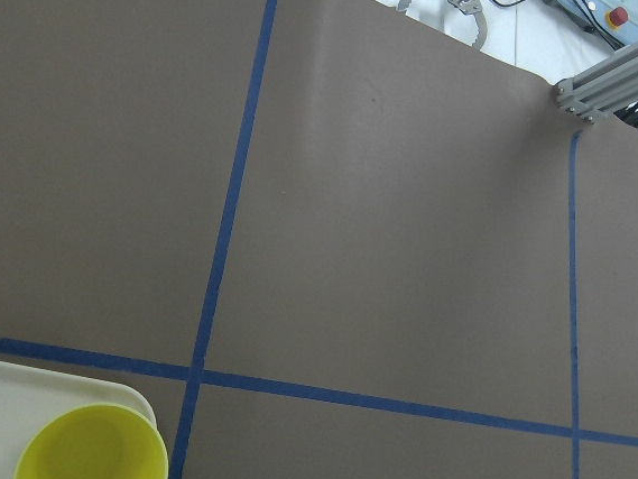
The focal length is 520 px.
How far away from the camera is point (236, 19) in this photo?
46.6 cm

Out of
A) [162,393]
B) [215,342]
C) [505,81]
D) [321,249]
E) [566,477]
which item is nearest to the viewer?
[162,393]

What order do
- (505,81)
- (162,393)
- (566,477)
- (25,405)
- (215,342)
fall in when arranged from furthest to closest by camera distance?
(505,81) → (566,477) → (215,342) → (162,393) → (25,405)

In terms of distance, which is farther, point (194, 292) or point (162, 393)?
point (194, 292)

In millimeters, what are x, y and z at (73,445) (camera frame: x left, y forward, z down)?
(161, 340, 135)

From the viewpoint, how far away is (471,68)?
0.585 meters

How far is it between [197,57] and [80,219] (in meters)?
0.170

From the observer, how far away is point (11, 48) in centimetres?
37.8

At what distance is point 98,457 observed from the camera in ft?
1.132

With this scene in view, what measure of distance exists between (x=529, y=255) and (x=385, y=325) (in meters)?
0.204

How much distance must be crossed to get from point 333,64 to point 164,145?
189 mm

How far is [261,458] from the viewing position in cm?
39.7

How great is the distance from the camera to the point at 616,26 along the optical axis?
0.861m

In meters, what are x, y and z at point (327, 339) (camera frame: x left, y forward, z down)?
(-0.008, 0.442, 0.084)

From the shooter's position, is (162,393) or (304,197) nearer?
(162,393)

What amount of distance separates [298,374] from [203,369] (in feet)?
0.256

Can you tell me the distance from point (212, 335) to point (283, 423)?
8.9 cm

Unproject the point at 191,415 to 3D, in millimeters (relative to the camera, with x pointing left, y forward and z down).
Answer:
(93, 381, 129)

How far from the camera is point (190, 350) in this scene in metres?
0.390

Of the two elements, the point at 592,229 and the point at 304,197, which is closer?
the point at 304,197

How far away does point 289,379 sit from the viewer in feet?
1.376

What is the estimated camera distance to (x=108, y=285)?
374mm

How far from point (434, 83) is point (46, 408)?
46.3cm
